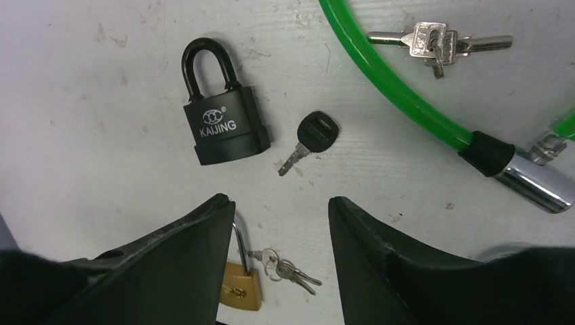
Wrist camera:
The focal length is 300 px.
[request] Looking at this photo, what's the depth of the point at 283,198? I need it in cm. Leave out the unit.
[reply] 24.5
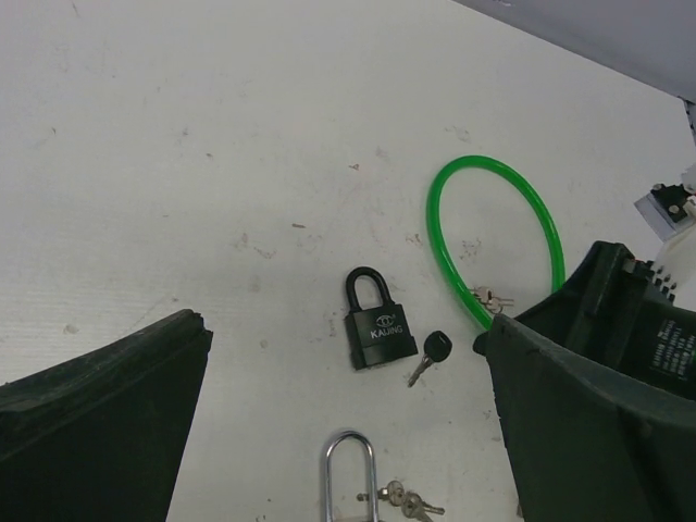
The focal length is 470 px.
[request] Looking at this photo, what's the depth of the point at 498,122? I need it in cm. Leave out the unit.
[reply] 58.5
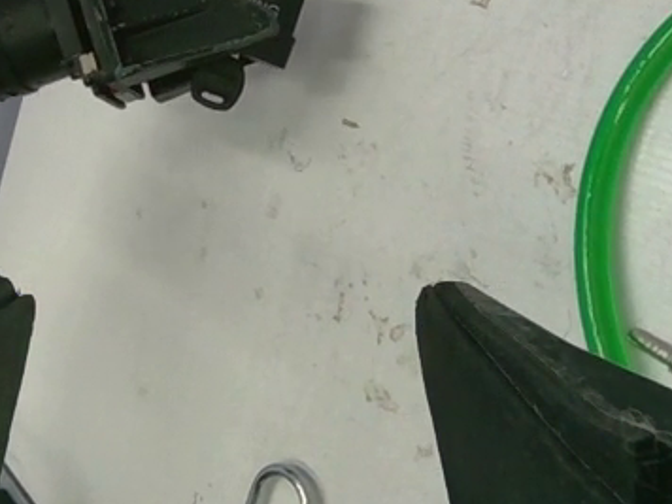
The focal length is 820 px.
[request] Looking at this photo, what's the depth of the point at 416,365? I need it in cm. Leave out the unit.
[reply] 39.5
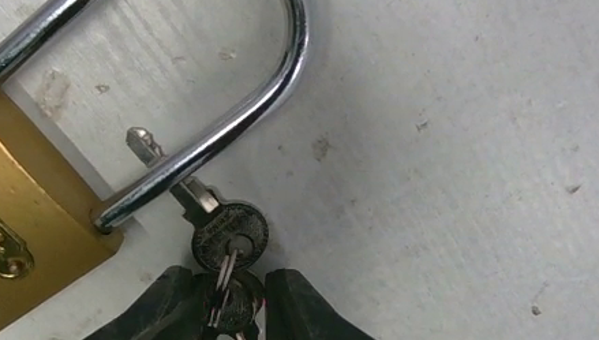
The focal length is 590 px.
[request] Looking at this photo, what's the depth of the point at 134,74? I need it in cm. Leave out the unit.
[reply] 13.2
